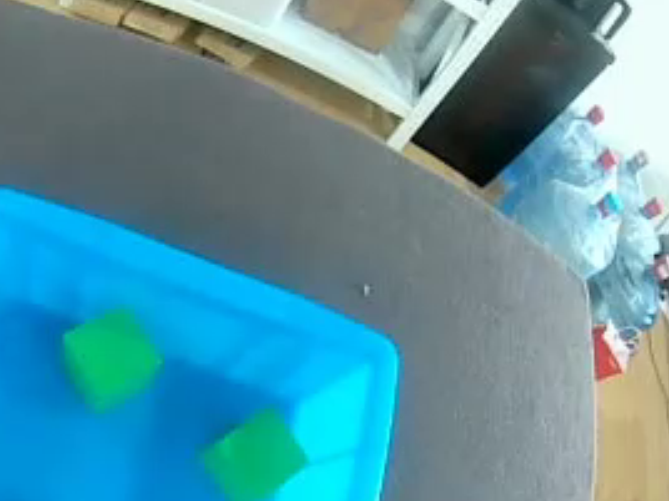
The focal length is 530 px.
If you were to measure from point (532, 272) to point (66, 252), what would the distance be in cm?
34.5

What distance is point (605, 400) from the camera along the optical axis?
1584 mm

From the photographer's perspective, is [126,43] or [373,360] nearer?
[373,360]

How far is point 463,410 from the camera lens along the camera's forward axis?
0.300 metres

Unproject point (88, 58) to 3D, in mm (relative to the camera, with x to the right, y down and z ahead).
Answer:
(-151, -135, 309)

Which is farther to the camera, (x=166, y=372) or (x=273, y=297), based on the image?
(x=166, y=372)

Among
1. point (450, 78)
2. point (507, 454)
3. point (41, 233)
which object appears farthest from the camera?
point (450, 78)

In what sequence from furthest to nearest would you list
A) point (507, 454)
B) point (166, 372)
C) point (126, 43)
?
point (126, 43)
point (507, 454)
point (166, 372)

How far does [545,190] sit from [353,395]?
142.0 cm

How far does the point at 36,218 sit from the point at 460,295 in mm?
265

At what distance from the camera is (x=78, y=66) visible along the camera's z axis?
0.302 metres

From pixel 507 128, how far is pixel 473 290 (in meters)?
1.322

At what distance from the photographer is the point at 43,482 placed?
171mm

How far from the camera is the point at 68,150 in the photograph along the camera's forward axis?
0.265 m

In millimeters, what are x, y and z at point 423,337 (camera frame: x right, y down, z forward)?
(54, 50, 311)

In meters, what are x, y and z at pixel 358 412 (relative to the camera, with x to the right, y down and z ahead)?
(0.010, 0.060, 0.192)

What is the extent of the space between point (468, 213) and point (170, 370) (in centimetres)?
26.1

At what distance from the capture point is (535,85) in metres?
1.392

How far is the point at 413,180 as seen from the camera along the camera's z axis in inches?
15.06

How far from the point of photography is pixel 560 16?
120.3cm

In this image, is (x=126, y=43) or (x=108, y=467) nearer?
(x=108, y=467)

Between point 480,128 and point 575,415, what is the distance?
1.330 metres

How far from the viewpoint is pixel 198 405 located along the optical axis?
0.219m
